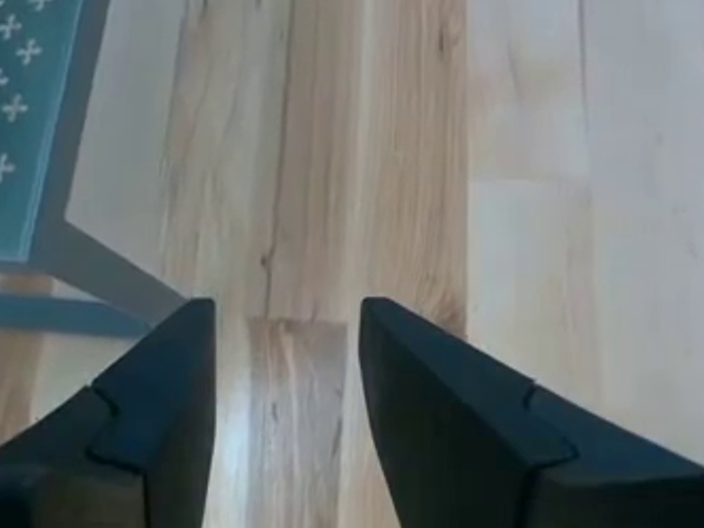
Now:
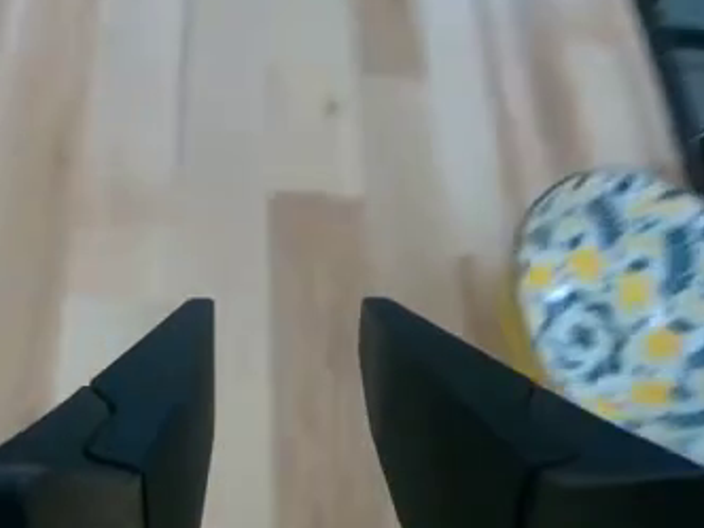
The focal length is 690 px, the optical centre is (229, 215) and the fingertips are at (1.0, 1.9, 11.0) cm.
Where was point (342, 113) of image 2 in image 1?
out of view
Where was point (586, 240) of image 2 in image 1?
out of view
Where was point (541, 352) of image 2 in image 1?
out of view
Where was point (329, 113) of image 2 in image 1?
out of view
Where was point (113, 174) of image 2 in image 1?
[506, 48]
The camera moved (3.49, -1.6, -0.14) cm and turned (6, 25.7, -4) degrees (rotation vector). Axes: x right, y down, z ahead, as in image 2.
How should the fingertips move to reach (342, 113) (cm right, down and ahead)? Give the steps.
Match in image 1: out of view, so can't triangulate
Depth: about 34.9 cm
Right of the camera = (x - centre x) * depth / focal length = (342 - 229) * 34.9 / 690 = 5.7 cm
Down from the camera = (y - centre y) * depth / focal length = (113 - 215) * 34.9 / 690 = -5.2 cm
From the fingertips = (right, down, depth) - fingertips = (5.7, -5.2, 34.9) - (1.0, 1.9, 11.0) = (4.7, -7.1, 23.9) cm
Is that point where the fingertips would close? no
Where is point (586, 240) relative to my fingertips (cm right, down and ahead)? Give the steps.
Match in image 1: out of view, so can't triangulate
Depth: about 31.4 cm
Right of the camera: about 16.4 cm
Down from the camera: about 1.2 cm
From the fingertips = (right, down, depth) - fingertips = (16.4, 1.2, 31.4) - (1.0, 1.9, 11.0) = (15.4, -0.7, 20.4) cm
Is that point where the fingertips would close? no
